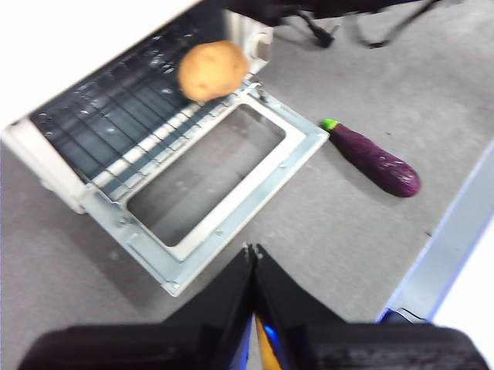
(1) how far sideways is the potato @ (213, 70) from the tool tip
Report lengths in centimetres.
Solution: Left by 4.6 cm.
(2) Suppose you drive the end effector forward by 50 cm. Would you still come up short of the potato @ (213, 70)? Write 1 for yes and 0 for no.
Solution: 0
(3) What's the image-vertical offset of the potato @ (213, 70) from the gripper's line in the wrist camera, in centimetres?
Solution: Up by 5.4 cm.
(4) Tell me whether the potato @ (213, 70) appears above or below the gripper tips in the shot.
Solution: Above.
